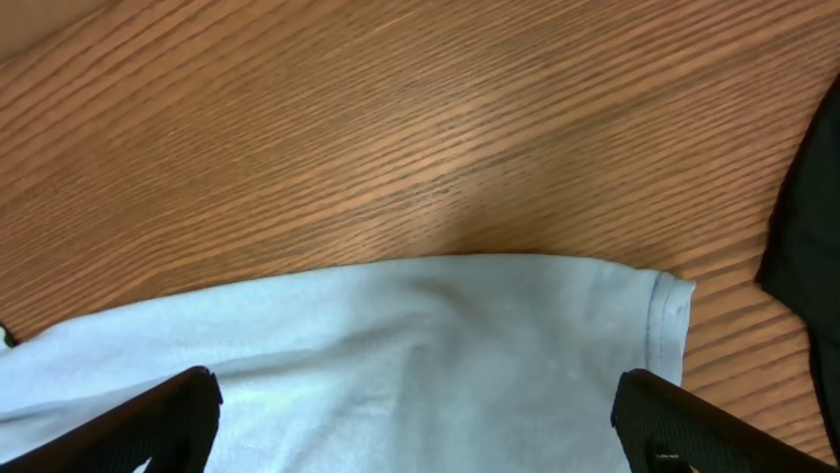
[request] how far ahead of the gripper tips is the dark cloth seen at <797, 277> along its axis
Use inches. Tell me briefly.
[reply] 3.8 inches ahead.
[request] Which side would I find the dark cloth seen at <797, 277> on relative to my fingers, left or right? Tell me briefly.
[reply] Looks like right.
[request] how far do the fingers have to go forward to get to the fabric seen at <427, 363>
Use inches. Answer in a sentence.
[reply] It's 4.2 inches.
